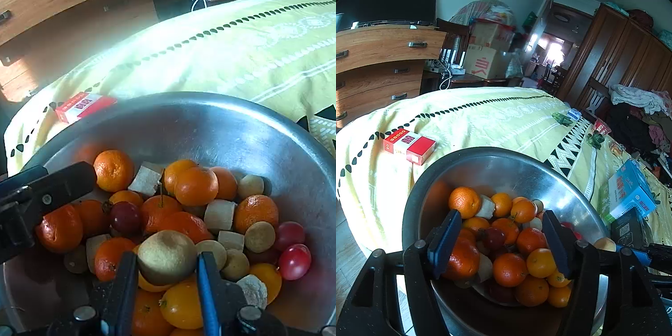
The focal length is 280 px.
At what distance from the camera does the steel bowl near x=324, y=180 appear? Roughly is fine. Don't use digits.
twenty centimetres
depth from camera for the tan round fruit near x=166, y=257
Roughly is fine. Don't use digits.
eleven centimetres
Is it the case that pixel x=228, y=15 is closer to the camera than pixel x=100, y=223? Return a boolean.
false
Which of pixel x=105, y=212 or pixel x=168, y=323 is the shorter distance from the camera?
pixel x=168, y=323
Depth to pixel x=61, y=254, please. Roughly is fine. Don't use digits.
twenty-three centimetres
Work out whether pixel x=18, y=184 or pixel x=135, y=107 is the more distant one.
pixel x=135, y=107
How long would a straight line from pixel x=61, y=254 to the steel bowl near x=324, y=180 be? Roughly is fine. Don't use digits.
twenty-four centimetres
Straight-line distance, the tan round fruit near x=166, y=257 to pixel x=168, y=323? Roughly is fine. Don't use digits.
nine centimetres
